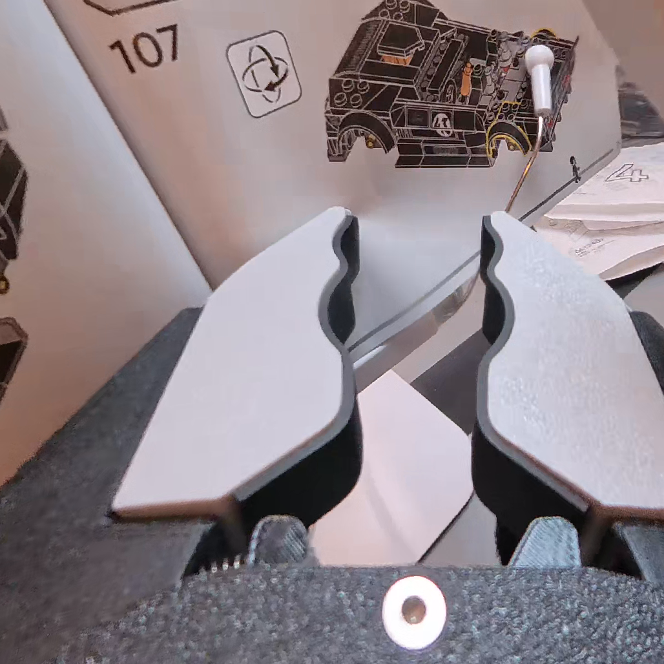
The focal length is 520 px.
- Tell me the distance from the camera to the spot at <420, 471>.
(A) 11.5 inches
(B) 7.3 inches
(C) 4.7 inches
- A
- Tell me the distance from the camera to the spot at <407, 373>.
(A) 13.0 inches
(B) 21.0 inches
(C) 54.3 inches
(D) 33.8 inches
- A
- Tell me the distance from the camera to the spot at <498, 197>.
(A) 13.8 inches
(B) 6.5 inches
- B
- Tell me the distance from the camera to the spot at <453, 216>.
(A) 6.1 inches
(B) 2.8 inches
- A
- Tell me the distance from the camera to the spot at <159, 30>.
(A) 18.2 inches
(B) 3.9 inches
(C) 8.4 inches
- B
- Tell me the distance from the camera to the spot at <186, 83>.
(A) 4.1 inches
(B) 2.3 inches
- A
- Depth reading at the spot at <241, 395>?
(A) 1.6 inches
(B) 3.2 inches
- B
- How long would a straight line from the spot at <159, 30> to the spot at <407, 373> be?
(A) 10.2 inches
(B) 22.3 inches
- A
